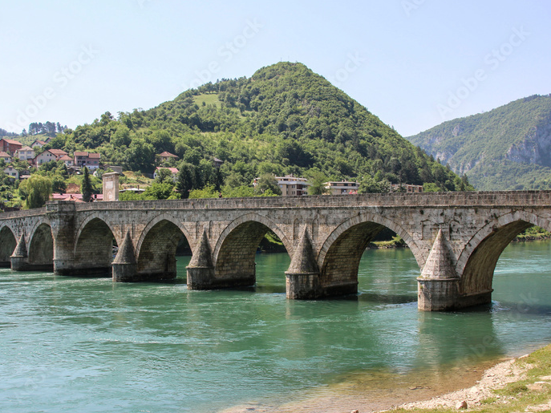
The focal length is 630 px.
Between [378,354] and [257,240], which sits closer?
[378,354]

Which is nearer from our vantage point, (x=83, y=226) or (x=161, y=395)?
(x=161, y=395)

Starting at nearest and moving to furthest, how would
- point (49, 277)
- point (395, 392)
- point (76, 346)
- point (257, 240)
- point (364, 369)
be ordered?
1. point (395, 392)
2. point (364, 369)
3. point (76, 346)
4. point (257, 240)
5. point (49, 277)

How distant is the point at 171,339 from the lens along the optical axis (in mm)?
25252

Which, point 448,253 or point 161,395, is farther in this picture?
point 448,253

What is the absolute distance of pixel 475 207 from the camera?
27595mm

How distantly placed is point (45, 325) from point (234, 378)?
13813mm

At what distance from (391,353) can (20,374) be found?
12347mm

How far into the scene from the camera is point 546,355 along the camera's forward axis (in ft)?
60.6

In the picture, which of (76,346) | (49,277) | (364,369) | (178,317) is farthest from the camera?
(49,277)

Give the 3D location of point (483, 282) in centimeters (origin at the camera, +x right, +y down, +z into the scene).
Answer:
(993, 365, 3029)

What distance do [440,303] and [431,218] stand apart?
3.88 meters

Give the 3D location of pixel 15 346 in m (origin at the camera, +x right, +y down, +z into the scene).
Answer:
(-10.27, 5.52, 24.60)

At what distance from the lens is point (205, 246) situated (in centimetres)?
4020

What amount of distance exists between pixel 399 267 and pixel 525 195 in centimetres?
3067

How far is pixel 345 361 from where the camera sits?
2081 cm

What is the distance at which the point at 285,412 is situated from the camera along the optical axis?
15127 mm

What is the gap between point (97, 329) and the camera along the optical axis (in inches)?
1095

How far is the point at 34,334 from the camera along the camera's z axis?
27.0 meters

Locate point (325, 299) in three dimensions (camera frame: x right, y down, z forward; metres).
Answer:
(2.68, 5.03, 33.98)

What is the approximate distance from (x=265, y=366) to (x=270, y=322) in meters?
7.76

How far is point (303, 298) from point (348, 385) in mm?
16028

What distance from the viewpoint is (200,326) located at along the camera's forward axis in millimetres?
27773
